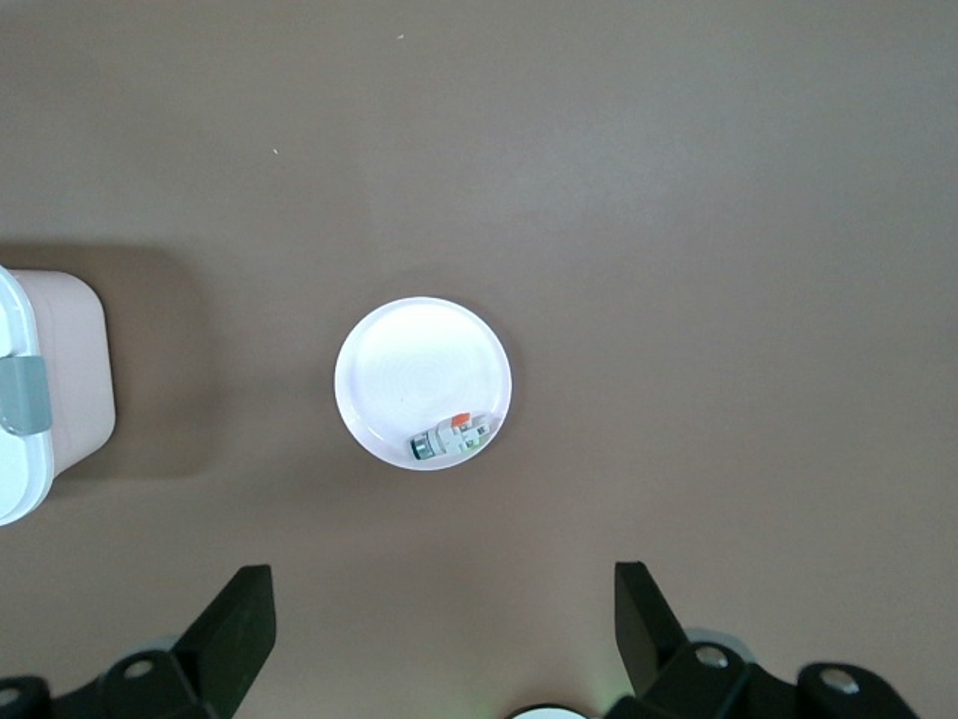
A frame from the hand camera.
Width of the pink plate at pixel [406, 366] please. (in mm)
It measures about 186 mm.
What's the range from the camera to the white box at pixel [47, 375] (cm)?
It's about 50.3 cm away.
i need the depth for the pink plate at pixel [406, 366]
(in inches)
24.2 in.
